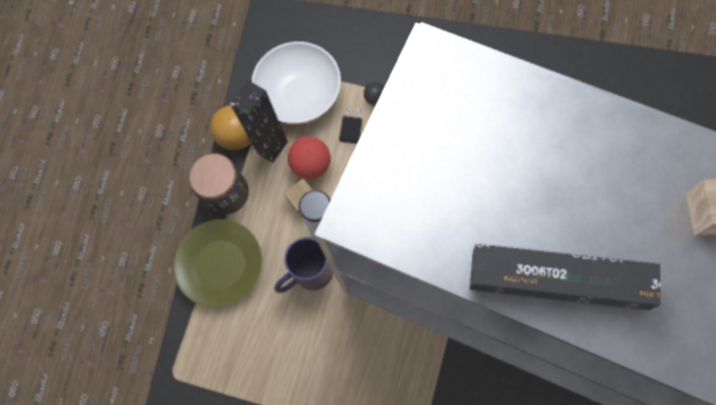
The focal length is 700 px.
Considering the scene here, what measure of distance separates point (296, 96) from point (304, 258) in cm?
30.4

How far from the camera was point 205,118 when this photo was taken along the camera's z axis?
2.307 metres

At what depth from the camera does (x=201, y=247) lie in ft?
4.010

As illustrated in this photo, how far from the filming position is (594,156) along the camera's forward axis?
82.4cm

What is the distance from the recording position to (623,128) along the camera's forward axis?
2.729ft

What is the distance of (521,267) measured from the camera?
0.753 metres

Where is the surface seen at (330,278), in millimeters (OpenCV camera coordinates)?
(-47, 128, 1180)

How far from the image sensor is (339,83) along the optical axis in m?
1.247

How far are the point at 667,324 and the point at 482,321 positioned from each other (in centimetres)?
26.4

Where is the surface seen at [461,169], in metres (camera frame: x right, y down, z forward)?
(0.123, -0.038, 0.829)

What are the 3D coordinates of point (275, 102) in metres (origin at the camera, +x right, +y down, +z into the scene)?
(-0.150, -0.183, 1.293)

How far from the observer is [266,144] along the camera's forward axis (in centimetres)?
118.9

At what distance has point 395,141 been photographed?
2.773 feet

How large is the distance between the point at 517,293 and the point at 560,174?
156 mm

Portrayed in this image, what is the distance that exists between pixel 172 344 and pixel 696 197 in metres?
0.837

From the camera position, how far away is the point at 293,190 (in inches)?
47.38
